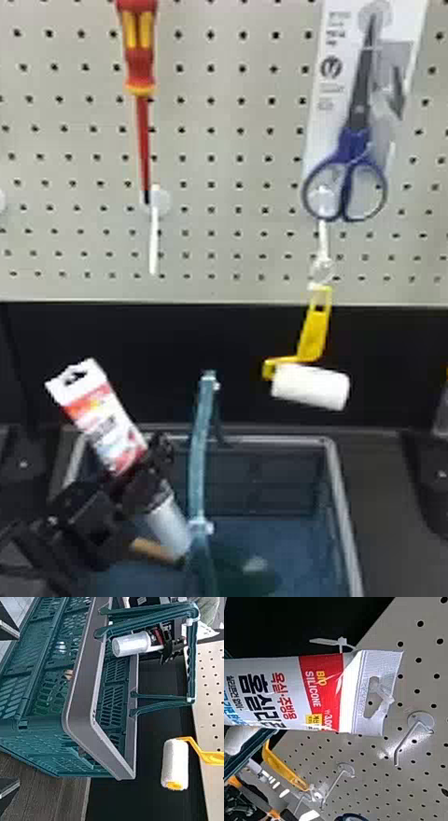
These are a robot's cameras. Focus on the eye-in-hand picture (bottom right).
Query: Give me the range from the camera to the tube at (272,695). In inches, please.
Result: Roughly 3.3 in from the viewpoint.
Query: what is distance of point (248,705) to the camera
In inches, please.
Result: I'd estimate 3.4 in.
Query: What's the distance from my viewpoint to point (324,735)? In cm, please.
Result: Roughly 36.7 cm.
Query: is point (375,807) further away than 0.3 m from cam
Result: Yes
